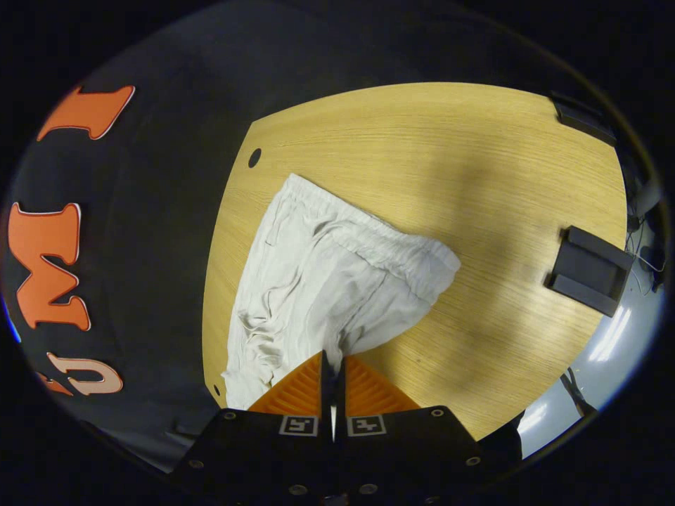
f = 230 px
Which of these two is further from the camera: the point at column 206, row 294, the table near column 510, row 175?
the point at column 206, row 294
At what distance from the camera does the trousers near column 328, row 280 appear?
23.3 cm
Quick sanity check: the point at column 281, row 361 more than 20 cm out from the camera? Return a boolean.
true
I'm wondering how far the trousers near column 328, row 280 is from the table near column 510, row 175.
22.3 cm
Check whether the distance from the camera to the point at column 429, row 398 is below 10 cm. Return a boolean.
false
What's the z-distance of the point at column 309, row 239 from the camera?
27.9 cm
